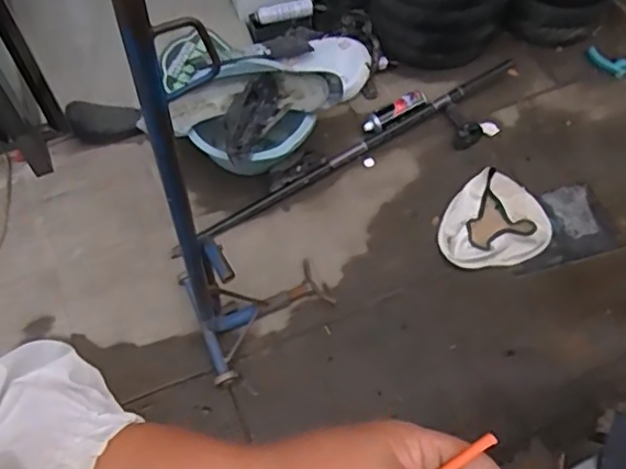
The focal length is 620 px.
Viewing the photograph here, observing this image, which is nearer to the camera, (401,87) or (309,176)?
(309,176)

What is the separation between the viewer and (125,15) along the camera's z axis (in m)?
0.625

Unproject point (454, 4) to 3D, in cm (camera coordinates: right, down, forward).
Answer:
(39.9, -65.0, 175.7)

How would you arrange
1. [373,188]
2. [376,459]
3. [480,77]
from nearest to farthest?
[376,459] < [373,188] < [480,77]

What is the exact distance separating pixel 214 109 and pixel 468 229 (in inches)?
28.99

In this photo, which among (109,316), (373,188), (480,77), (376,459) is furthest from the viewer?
(480,77)

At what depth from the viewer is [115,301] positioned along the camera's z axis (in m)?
1.540

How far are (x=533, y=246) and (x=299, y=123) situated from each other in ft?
2.140

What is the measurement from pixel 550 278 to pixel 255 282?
72.2 cm

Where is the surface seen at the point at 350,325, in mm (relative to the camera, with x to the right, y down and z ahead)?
(89, 215, 1492)

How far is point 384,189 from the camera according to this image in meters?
1.689

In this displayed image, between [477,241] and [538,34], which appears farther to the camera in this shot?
[538,34]

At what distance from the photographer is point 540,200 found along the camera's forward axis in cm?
165.5

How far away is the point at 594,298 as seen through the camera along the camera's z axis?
1.535m

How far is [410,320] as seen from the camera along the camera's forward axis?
1.480m

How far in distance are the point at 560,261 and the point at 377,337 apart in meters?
0.506

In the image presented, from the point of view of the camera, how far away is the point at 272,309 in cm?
149.2

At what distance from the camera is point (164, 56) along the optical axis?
1.818 m

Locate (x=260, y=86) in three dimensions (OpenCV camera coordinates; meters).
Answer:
(-0.140, -0.397, 1.646)

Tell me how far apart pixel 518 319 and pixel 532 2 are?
3.193ft

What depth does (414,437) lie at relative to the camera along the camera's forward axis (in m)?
0.295

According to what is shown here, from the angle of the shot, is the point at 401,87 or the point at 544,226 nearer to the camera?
the point at 544,226

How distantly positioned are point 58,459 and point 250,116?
140.8cm
